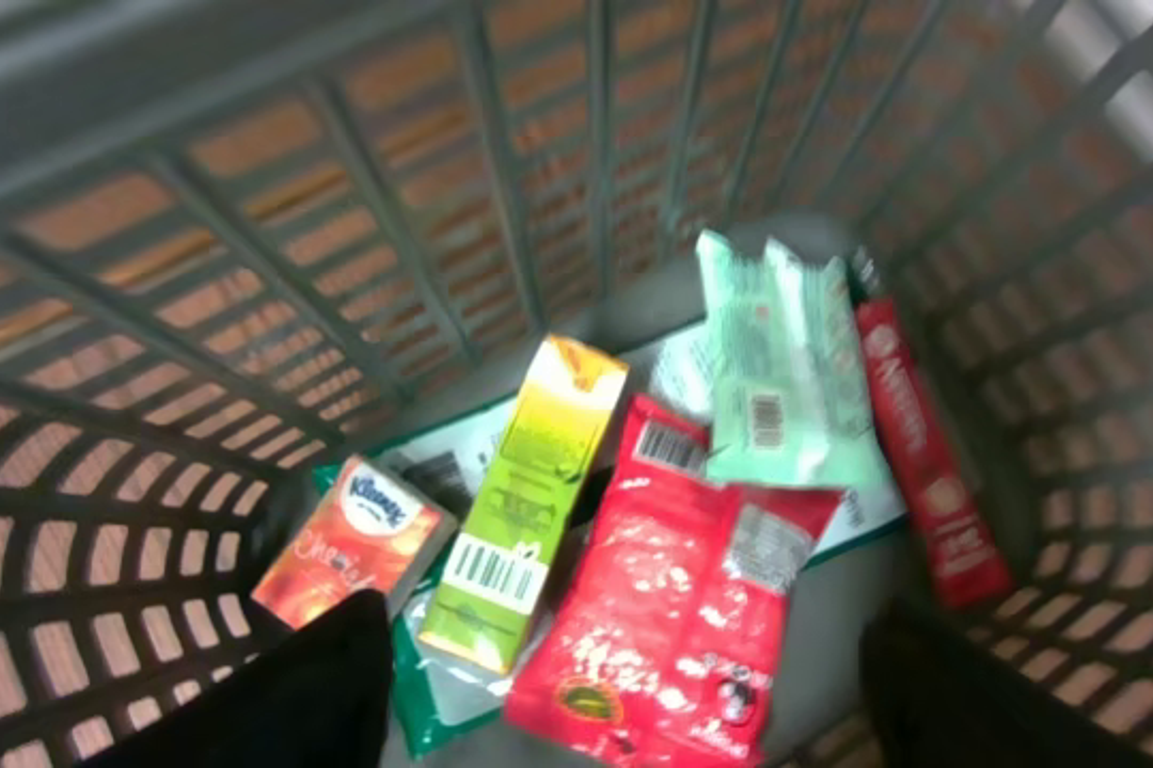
Setting the carton at (479, 617) against the barcode at (487, 572), the bigger one is the carton.
The real-world width of the barcode at (487, 572) is close to 2 cm.
The breadth of the carton at (479, 617) is about 4 cm.
The scene depth at the barcode at (487, 572) is 27 cm.
